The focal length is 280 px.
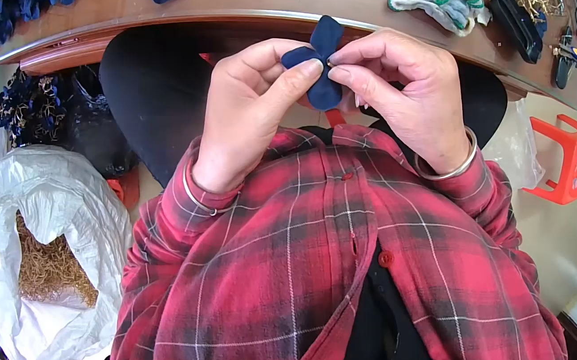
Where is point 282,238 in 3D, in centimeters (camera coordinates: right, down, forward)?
(-0.4, 3.8, 17.5)

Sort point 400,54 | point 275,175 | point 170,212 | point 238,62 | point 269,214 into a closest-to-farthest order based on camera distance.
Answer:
point 400,54, point 238,62, point 269,214, point 170,212, point 275,175

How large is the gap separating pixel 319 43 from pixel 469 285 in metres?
0.20

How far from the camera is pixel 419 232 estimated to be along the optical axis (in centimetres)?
16.9

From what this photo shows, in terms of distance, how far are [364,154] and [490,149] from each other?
585 millimetres

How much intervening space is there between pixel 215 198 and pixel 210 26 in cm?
28.4

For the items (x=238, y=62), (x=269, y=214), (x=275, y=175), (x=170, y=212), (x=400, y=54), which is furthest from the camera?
(x=275, y=175)

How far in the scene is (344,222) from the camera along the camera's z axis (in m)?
0.17

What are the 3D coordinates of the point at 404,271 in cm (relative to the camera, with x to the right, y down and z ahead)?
(7.4, 6.0, 15.8)

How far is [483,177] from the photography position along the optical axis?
0.677ft

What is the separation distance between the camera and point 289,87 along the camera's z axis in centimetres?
18.4

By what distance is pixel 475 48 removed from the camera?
0.840 feet

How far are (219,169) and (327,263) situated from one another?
0.10 m

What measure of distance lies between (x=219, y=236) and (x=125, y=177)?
2.099ft

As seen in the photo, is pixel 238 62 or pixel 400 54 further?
pixel 238 62

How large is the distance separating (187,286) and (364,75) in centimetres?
19.8

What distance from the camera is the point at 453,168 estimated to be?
0.635 feet

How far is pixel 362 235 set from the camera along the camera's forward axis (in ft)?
0.54

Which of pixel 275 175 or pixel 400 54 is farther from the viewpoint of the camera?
pixel 275 175

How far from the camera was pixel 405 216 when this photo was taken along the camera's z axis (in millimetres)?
181

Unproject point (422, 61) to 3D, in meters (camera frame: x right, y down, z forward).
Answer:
(0.083, -0.077, 0.149)

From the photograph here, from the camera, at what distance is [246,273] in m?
0.17
